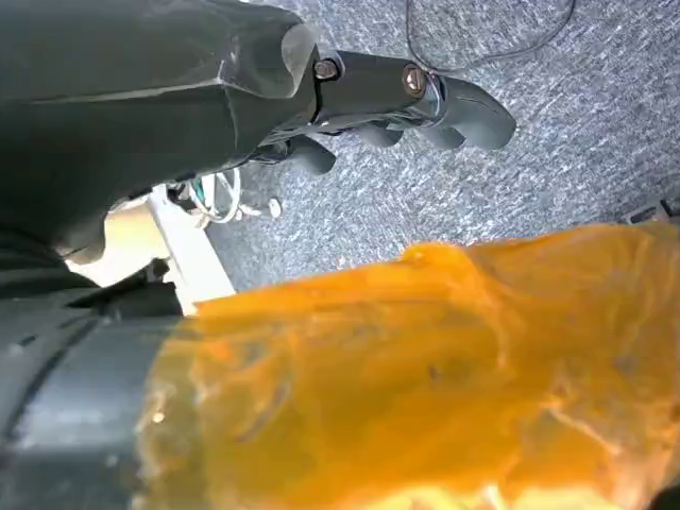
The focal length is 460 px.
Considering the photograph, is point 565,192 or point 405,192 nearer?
point 565,192

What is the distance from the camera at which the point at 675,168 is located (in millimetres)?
524

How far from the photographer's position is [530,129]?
2.144 feet

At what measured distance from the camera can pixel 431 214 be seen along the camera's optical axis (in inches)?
33.41

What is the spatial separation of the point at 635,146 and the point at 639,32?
136mm

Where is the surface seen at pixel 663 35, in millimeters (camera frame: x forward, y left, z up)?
(498, -383, 261)

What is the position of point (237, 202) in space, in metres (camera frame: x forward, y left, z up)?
(1.387, 0.298, 0.156)

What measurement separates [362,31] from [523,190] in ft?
1.405

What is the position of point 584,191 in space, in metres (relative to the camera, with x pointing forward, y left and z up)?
(0.618, -0.351, 0.091)

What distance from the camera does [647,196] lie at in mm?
556

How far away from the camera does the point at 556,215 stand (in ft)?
2.172

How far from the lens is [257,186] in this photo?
4.237 ft

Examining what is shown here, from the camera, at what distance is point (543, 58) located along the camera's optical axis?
610 millimetres

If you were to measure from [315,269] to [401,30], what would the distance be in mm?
624

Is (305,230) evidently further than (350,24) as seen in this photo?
Yes

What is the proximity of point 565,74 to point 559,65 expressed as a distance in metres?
0.016

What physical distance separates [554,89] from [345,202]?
1.704 feet

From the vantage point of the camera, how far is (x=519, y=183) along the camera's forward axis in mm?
693

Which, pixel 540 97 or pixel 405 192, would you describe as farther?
pixel 405 192

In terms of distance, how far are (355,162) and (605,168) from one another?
1.663 ft

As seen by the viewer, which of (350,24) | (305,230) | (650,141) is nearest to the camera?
(650,141)

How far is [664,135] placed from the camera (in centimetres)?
52.4

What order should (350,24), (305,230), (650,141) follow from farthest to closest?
(305,230)
(350,24)
(650,141)
